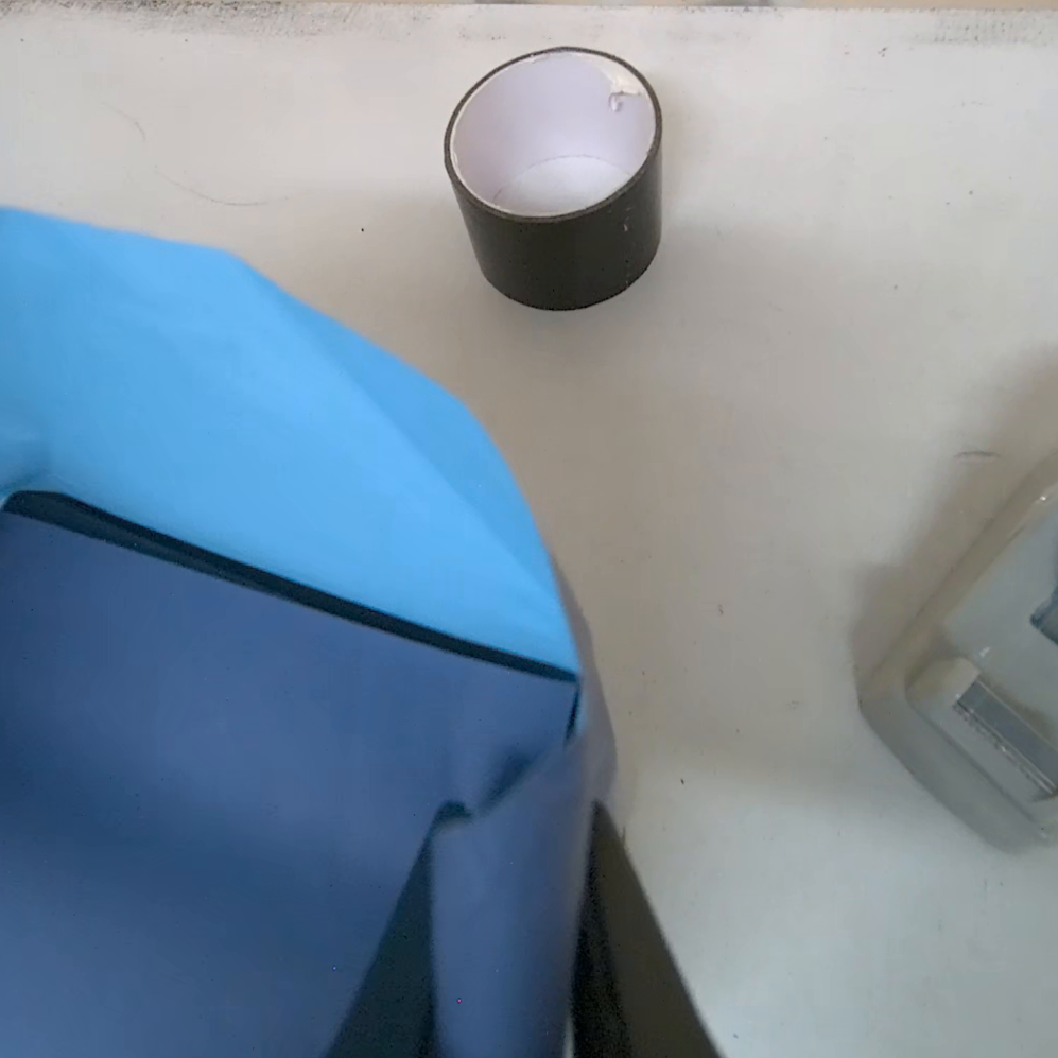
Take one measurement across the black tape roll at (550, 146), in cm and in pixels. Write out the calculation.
Real size ≈ 9.8 cm
Edge pixels: (552, 49), (552, 308)
Size in the image = 308 - 49 = 259 px
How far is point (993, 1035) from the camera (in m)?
0.176
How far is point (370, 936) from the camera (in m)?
0.094
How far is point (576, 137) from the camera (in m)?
0.310
